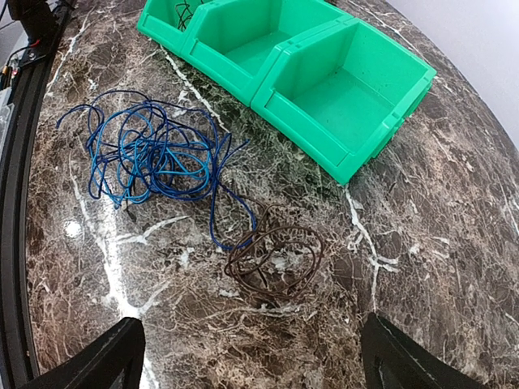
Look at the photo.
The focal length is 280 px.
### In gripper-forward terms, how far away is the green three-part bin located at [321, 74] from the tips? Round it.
29 cm

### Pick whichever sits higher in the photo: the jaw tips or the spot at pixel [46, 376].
the jaw tips

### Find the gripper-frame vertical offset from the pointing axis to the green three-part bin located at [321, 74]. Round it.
up by 9 cm

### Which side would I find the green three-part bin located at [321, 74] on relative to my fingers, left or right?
right

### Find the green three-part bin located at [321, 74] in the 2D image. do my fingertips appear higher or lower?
lower

